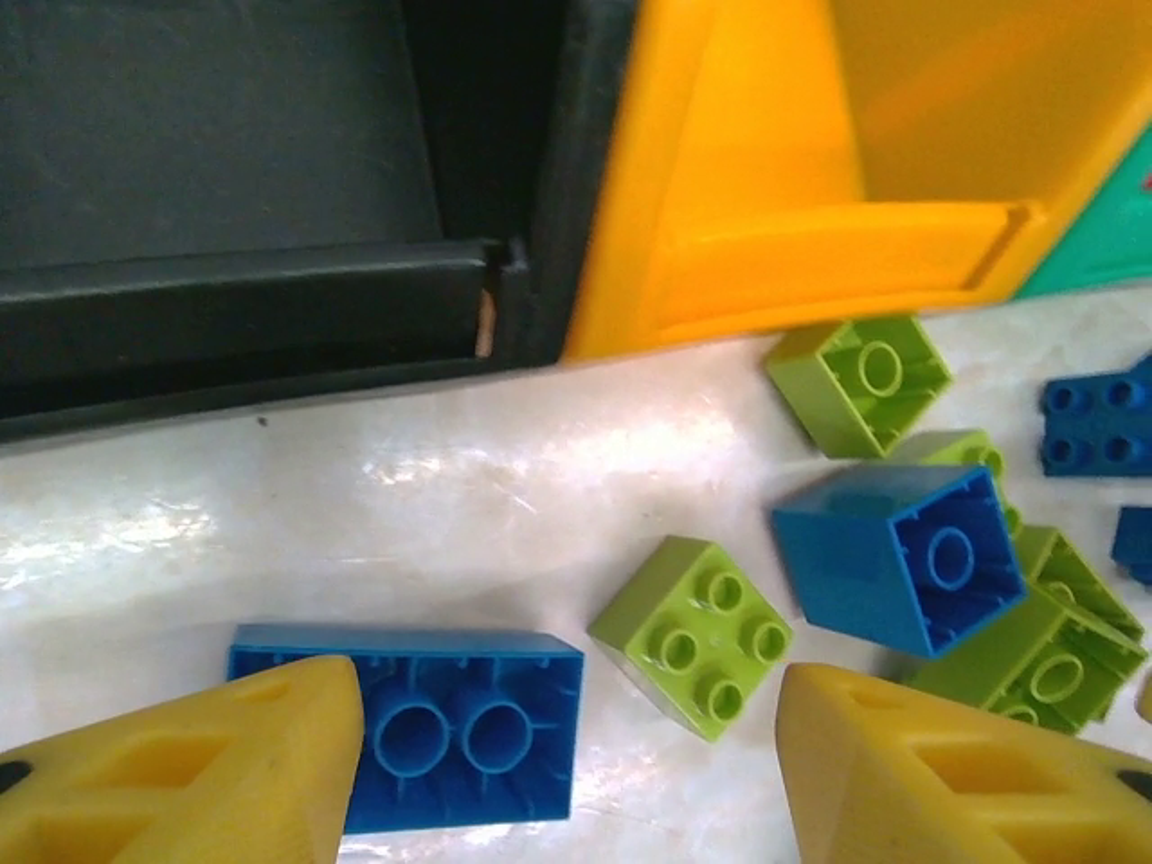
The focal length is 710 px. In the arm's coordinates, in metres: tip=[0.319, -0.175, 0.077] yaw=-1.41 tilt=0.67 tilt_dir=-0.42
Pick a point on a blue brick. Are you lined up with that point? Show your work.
Blue brick: pixel (450, 738)
Where the gripper would land if lowered straight down: (474, 636)
Gap right in the picture ≈ -0.004 m
Gap up in the picture ≈ -0.019 m
Picture right, in the arm's axes = (cos(yaw), sin(yaw)) = (cos(-1.41), sin(-1.41)) = (0.160, -0.987)
Picture up, in the arm's axes = (-sin(yaw), cos(yaw)) = (0.987, 0.160)
Move = gap right × picture right + gap up × picture up = -0.004 × (0.160, -0.987) + (-0.019) × (0.987, 0.160) = (-0.019, 0.001) m
Goal = tip + move = (0.319, -0.175) + (-0.019, 0.001) = (0.300, -0.174) m
Length of the move = √((-0.019)² + 0.001²) = 0.019 m
Lined up (within 0.02 m)? 0.019 < 0.02, so yes
